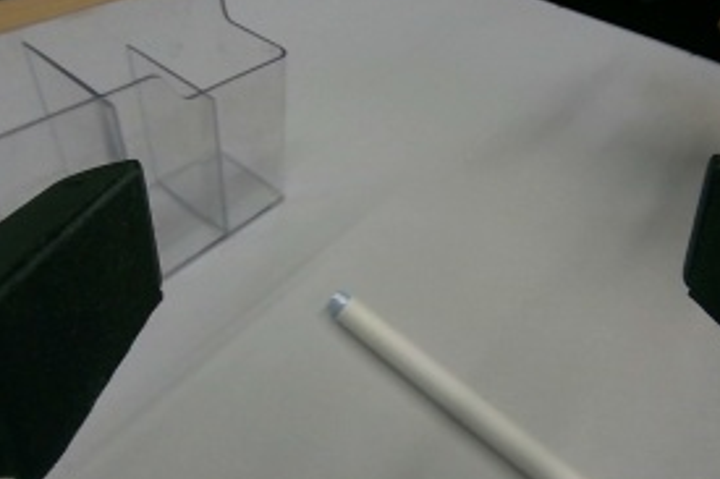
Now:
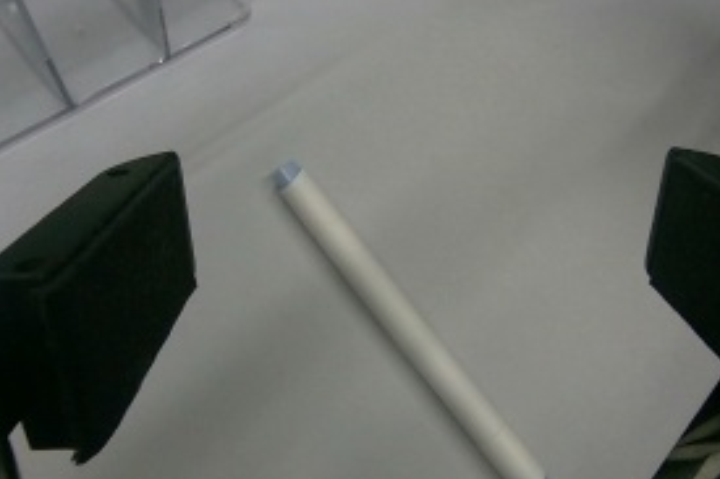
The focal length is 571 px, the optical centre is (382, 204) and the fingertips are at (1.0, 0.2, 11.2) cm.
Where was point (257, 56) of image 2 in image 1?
[296, 225]
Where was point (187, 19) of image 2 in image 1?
[235, 207]
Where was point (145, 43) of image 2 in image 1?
[206, 227]
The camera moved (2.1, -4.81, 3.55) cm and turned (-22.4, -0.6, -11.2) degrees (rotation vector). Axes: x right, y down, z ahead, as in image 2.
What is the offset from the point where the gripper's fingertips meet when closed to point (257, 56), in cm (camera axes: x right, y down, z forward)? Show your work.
Match in image 1: (296, 225)
Lens distortion: small
Corrected for the turn = (296, 225) rotated by (22.4, 0.6, 11.2) degrees = (317, -24)
Shift in y = -24 - 56 = -80 px
Pixels from centre = -24 - 204 = -228 px
Depth = (focal length * move down - pixels from centre * move ahead) / shift = (571 * (-4.81) - (-228) * 3.55) / (-80) = (-2746.51 - (-809.4)) / (-80) = -1937.11 / (-80) = 24.2 cm
Right of the camera = (x - centre x) * depth / focal length = (257 - 382) * 24.2 / 571 = -5.3 cm
Down from the camera = (y - centre y) * depth / focal length = (56 - 204) * 24.2 / 571 = -6.3 cm
Offset = (right, down, depth) - fingertips = (-5.3, -6.3, 24.2) - (1.0, 0.2, 11.2) = (-6.3, -6.5, 13.0) cm
Between the fingers? no
